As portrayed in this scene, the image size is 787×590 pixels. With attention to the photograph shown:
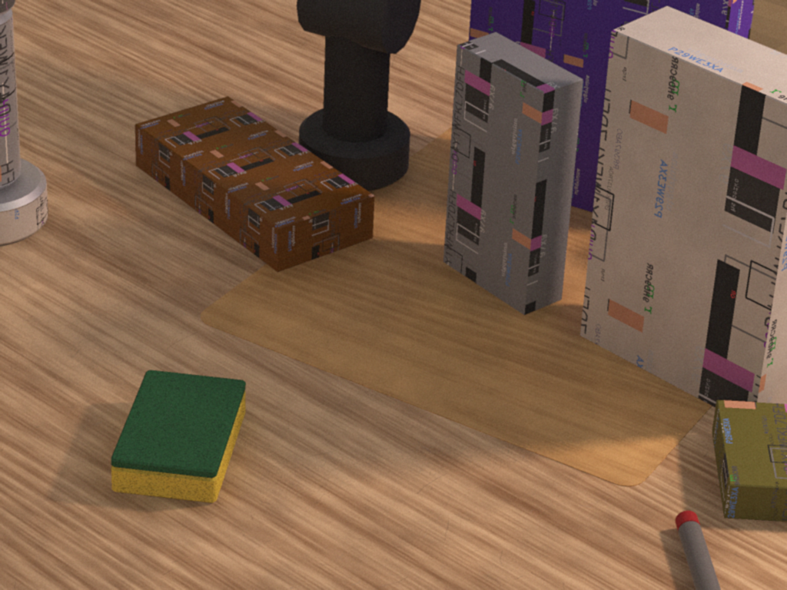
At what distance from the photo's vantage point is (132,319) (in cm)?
153.4

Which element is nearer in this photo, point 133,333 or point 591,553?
point 591,553

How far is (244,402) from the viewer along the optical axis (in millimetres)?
1434

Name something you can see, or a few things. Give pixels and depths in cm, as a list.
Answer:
- sponge (179, 436): 137.6 cm

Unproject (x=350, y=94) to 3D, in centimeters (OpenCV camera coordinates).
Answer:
(-3.2, -15.0, 166.8)

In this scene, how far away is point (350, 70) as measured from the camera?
165.8 centimetres

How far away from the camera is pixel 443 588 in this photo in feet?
4.28

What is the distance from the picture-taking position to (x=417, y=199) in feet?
5.54

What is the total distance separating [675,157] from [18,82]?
64.3 cm

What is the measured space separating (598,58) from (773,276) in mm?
291

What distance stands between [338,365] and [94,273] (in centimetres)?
20.5

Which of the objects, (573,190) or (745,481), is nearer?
(745,481)

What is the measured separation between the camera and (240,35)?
1920 millimetres

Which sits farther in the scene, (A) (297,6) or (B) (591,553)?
(A) (297,6)

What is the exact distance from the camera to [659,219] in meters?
1.44

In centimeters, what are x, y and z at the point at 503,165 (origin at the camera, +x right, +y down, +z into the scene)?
(7.5, -8.8, 152.3)

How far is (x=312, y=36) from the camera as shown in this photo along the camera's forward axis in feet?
6.31

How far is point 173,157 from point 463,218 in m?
0.24
